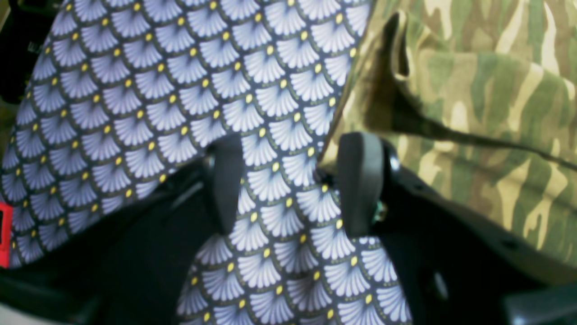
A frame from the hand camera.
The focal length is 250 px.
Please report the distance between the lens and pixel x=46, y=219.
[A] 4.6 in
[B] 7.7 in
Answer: [B] 7.7 in
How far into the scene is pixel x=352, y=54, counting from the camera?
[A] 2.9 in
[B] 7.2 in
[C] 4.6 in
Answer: [B] 7.2 in
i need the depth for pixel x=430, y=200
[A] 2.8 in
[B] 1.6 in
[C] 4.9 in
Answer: [A] 2.8 in
